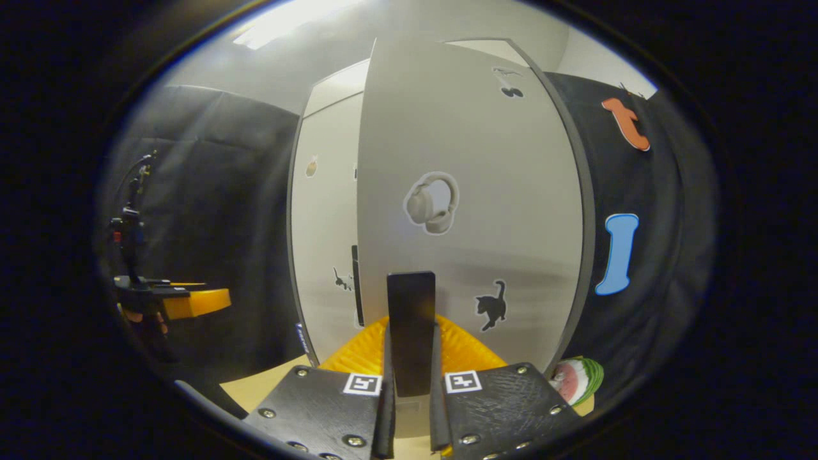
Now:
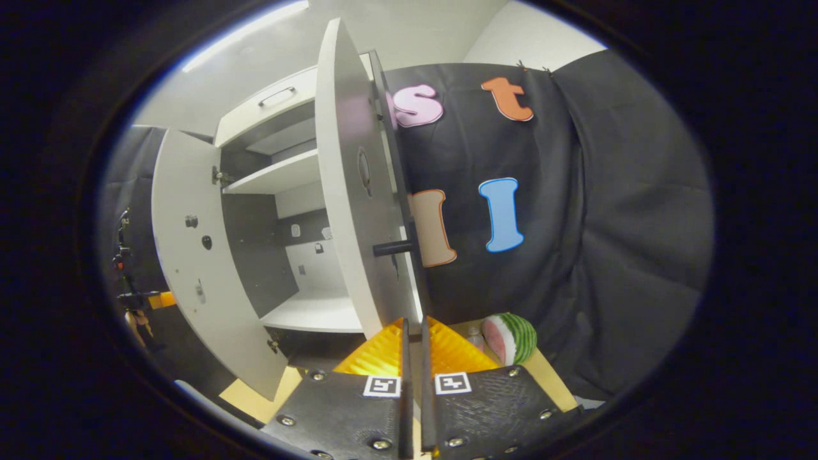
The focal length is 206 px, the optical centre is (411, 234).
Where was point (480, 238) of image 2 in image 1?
[594, 278]
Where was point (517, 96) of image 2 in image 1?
[634, 121]
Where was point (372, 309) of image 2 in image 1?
moved
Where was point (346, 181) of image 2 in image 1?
moved
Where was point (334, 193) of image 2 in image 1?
moved
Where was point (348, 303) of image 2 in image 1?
hidden
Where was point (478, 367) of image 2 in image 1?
on the gripper
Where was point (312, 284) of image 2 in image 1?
hidden
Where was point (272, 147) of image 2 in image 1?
hidden
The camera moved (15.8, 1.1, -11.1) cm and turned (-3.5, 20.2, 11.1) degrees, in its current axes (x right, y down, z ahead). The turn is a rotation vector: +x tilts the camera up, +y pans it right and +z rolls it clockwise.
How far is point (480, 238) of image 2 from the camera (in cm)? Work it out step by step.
In image 1: (594, 278)
Lens distortion: too large to triangulate
Estimated depth ≈ 76.0 cm
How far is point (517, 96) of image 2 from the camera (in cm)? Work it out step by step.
In image 1: (634, 121)
Lens distortion: too large to triangulate
Estimated depth ≈ 58.0 cm
